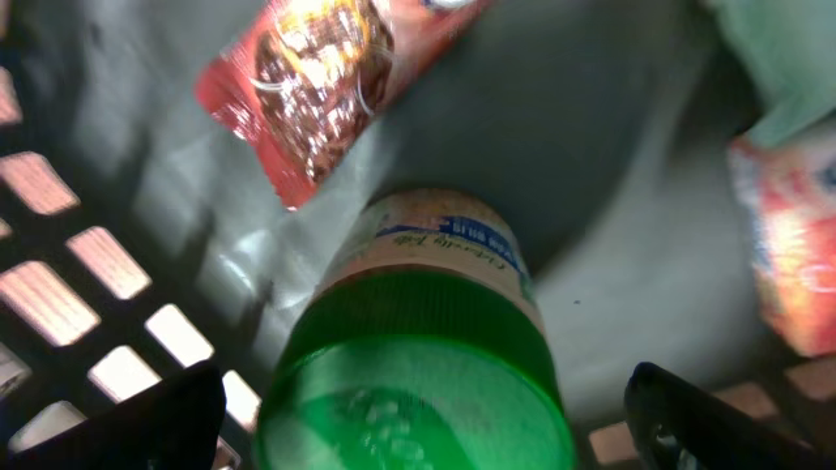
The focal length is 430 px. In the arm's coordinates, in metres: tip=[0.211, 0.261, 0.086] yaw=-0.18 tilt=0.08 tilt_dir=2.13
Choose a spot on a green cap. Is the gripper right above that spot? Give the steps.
Green cap: pixel (418, 384)
Where the gripper would land: (417, 385)
Gap right in the image ≈ 0.002 m
Gap up in the image ≈ 0.014 m
Image right, in the arm's axes = (cos(yaw), sin(yaw)) = (cos(-0.18), sin(-0.18)) = (0.984, -0.179)
Image up, in the arm's axes = (-sin(yaw), cos(yaw)) = (0.179, 0.984)
Move = gap right × image right + gap up × image up = 0.002 × (0.984, -0.179) + 0.014 × (0.179, 0.984) = (0.004, 0.013) m
New position = tip + move = (0.211, 0.261) + (0.004, 0.013) = (0.215, 0.274) m
Distance to move = √(0.004² + 0.013²) = 0.014 m
Lined up (within 0.02 m)? 0.014 < 0.02, so yes
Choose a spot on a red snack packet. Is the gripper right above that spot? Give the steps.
Red snack packet: pixel (320, 78)
Where the gripper would land: (417, 385)
Gap right in the image ≈ -0.031 m
Gap up in the image ≈ 0.062 m
Image right, in the arm's axes = (cos(yaw), sin(yaw)) = (cos(-0.18), sin(-0.18)) = (0.984, -0.179)
Image up, in the arm's axes = (-sin(yaw), cos(yaw)) = (0.179, 0.984)
Move = gap right × image right + gap up × image up = -0.031 × (0.984, -0.179) + 0.062 × (0.179, 0.984) = (-0.019, 0.067) m
New position = tip + move = (0.211, 0.261) + (-0.019, 0.067) = (0.192, 0.328) m
Distance to move = √((-0.019)² + 0.067²) = 0.070 m
Lined up (within 0.02 m)? 0.070 ≥ 0.02, so no
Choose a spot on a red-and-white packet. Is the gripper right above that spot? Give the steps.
Red-and-white packet: pixel (790, 248)
Where the gripper would land: (417, 385)
Gap right in the image ≈ 0.109 m
Gap up in the image ≈ 0.017 m
Image right, in the arm's axes = (cos(yaw), sin(yaw)) = (cos(-0.18), sin(-0.18)) = (0.984, -0.179)
Image up, in the arm's axes = (-sin(yaw), cos(yaw)) = (0.179, 0.984)
Move = gap right × image right + gap up × image up = 0.109 × (0.984, -0.179) + 0.017 × (0.179, 0.984) = (0.110, -0.003) m
New position = tip + move = (0.211, 0.261) + (0.110, -0.003) = (0.321, 0.258) m
Distance to move = √(0.110² + (-0.003)²) = 0.110 m
Lined up (within 0.02 m)? 0.110 ≥ 0.02, so no
